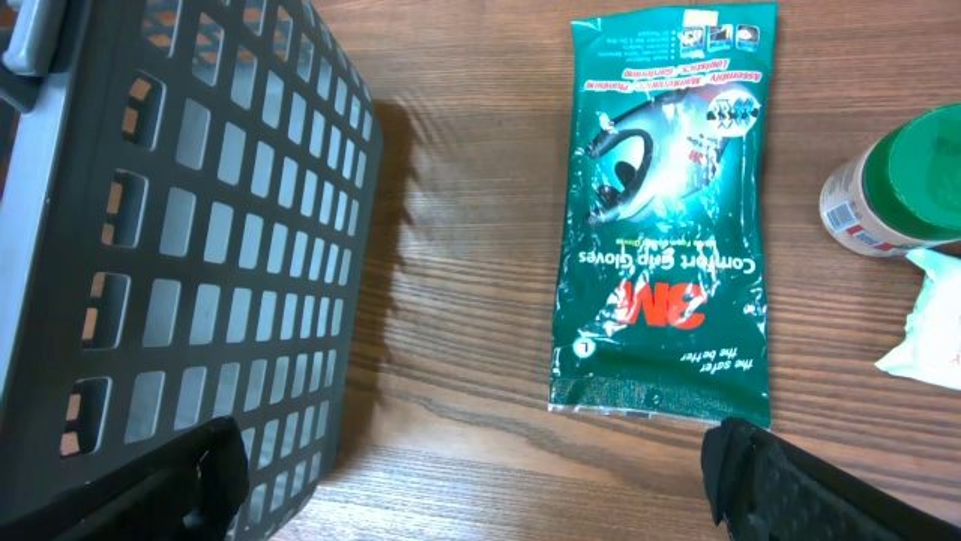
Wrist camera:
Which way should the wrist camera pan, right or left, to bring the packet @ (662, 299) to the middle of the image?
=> Right.
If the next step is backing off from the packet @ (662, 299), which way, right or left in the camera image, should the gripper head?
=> Left.
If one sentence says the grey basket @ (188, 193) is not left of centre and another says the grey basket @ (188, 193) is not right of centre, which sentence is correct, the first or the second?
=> The second.
